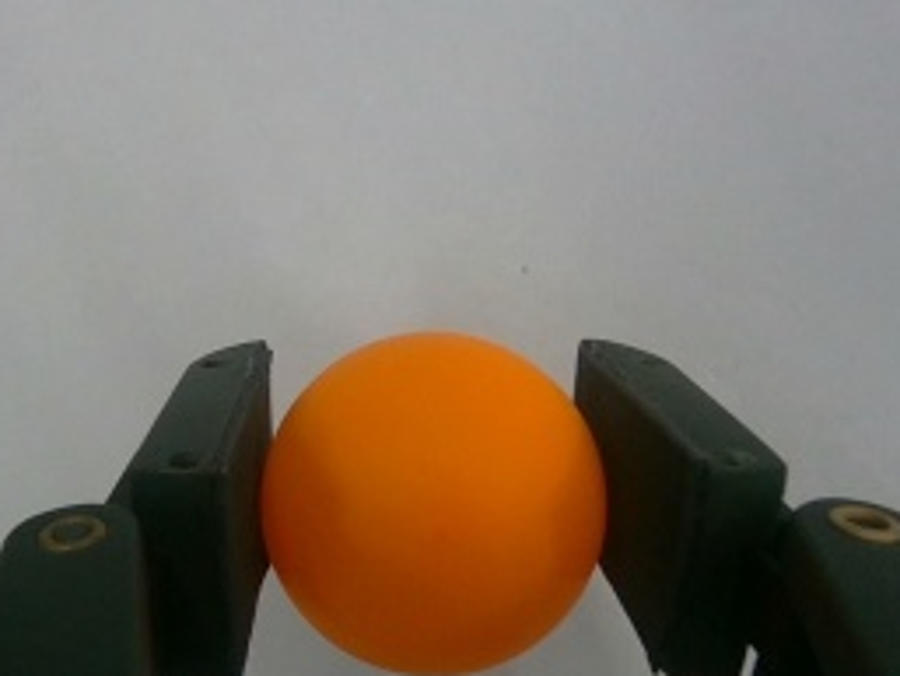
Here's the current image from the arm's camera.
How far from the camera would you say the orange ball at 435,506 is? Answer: Around 87 mm.
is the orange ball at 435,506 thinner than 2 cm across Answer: No
